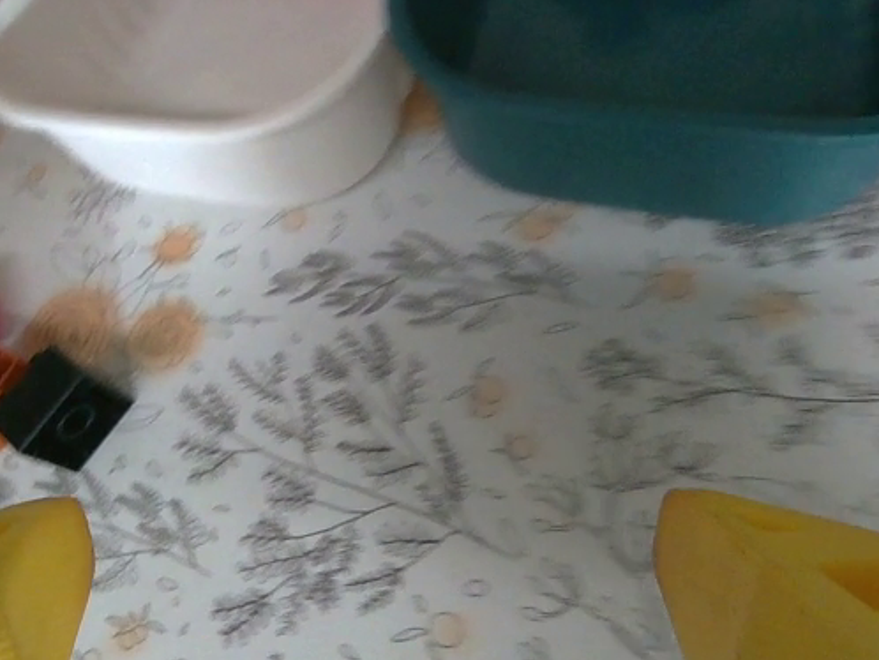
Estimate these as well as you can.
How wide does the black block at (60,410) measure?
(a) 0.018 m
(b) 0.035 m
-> b
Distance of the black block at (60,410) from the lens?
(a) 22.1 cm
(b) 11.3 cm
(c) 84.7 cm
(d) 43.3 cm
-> a
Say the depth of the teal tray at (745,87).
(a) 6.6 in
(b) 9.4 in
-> b
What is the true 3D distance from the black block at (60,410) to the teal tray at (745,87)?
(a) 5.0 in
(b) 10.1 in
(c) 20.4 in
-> b
